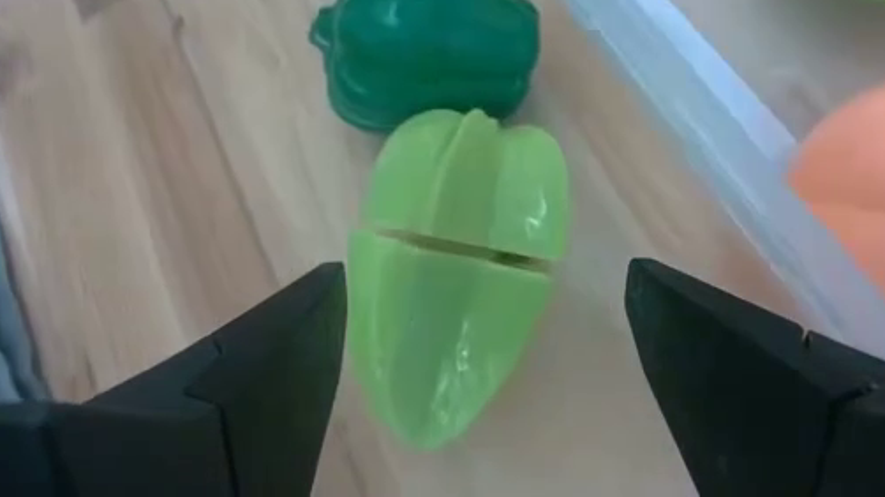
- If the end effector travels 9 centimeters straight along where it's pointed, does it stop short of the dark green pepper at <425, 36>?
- no
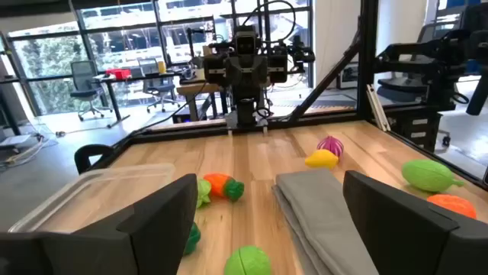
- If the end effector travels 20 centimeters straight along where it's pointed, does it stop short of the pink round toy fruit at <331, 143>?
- yes
